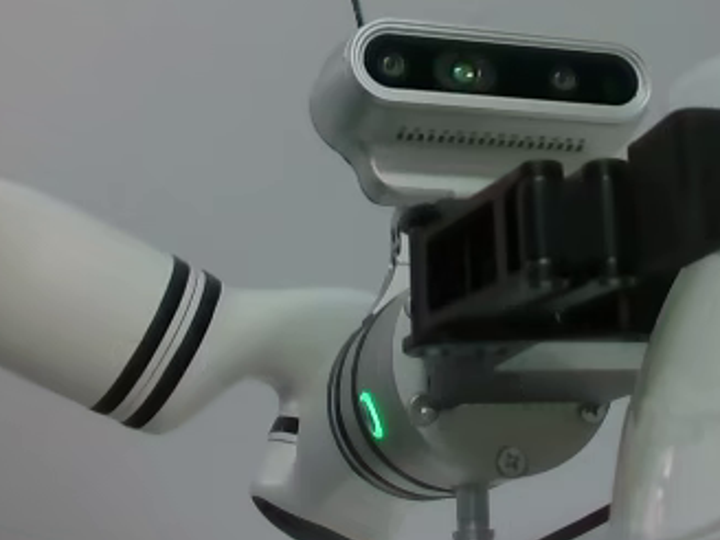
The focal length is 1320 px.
Q1. What's the distance to the spot at (374, 253) from the camera position?
[A] 46 cm [B] 27 cm [C] 78 cm
A1. [C] 78 cm

Q2. Do you think the spot at (354, 275) or the spot at (137, 290) is closer to the camera?
[A] the spot at (137, 290) [B] the spot at (354, 275)
A2. [A] the spot at (137, 290)

Q3. How far off is the spot at (209, 137) from the spot at (308, 51)?
[A] 15 cm [B] 7 cm
A3. [B] 7 cm

Q4. What's the z-distance of the spot at (308, 51) from the camera?
[A] 76 cm [B] 51 cm [C] 115 cm [D] 174 cm
A4. [A] 76 cm

